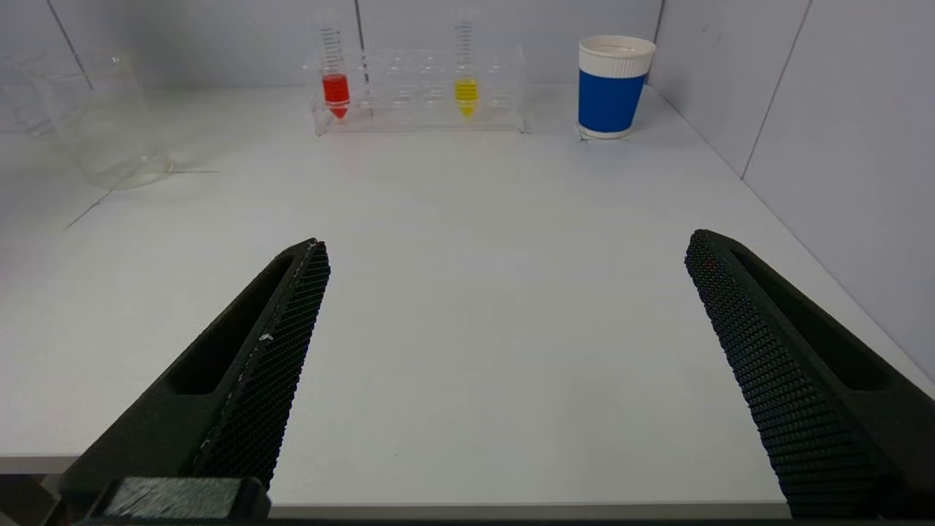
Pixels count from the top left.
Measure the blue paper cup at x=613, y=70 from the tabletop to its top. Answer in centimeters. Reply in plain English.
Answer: I'd say 8.9 centimetres.
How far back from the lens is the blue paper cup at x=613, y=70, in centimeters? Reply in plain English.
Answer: 46.3 centimetres.
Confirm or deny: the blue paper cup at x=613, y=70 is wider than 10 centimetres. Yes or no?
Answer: no
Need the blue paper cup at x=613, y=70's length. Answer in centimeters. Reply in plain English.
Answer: Around 11.1 centimetres long.
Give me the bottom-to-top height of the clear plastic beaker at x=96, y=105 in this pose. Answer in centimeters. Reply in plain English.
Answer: It's 10.2 centimetres tall.
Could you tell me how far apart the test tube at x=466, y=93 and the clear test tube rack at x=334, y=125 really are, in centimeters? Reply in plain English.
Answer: That's roughly 15.3 centimetres.
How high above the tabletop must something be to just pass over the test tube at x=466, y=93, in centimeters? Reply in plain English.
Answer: It reaches 8.1 centimetres.
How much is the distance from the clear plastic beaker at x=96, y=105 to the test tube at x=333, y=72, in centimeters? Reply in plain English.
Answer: I'd say 21.6 centimetres.
